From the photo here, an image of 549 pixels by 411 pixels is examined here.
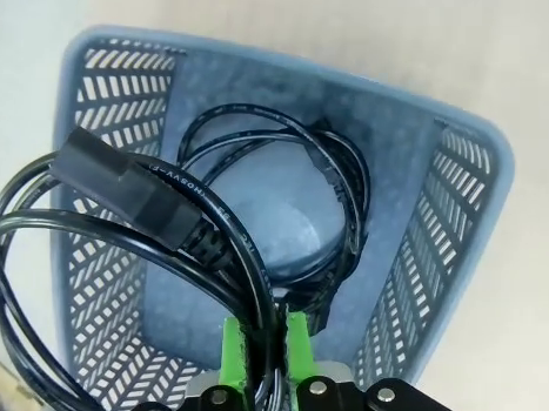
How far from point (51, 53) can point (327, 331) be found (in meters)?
1.377

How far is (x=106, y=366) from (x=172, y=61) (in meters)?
0.256

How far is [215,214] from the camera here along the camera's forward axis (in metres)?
0.132

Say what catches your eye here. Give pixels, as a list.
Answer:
- held cable (122, 182)

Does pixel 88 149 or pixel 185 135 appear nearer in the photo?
pixel 88 149

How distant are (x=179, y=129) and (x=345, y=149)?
127 millimetres

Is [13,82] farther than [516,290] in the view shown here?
Yes

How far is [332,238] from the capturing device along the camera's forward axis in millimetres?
326

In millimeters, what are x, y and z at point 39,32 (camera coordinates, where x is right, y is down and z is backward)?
(-812, -618, -1246)

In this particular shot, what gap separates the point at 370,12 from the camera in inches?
10.65

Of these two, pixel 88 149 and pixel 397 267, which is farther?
pixel 397 267

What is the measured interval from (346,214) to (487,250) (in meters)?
0.120

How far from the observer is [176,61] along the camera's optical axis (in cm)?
30.4

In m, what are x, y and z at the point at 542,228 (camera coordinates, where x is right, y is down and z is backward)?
(0.211, 0.014, -0.291)

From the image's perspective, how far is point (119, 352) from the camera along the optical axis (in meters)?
0.349

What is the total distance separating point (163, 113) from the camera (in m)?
0.315

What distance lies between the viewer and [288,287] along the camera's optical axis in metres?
0.328

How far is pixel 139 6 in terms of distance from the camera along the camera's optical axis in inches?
11.74
